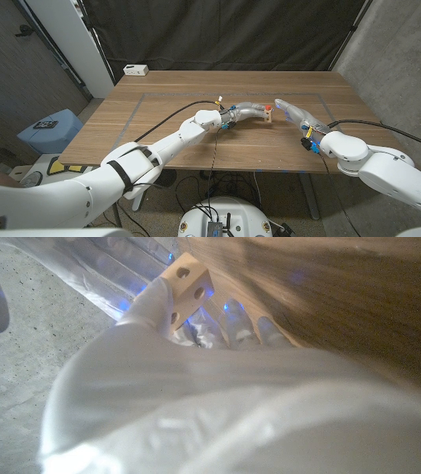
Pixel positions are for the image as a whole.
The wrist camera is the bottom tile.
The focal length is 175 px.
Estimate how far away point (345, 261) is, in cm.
9.7
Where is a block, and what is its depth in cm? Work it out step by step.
Location: (186, 290)
Edge pixels: (162, 274), (197, 308)
Apparent size = √((197 - 162)² + (308 - 274)²) = 49 px
Actual size ≈ 3.5 cm
Distance from the camera = focal length · actual size / apparent size = 175 · 3.5 / 49 = 12.5 cm
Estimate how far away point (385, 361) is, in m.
0.101
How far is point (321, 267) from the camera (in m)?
0.113
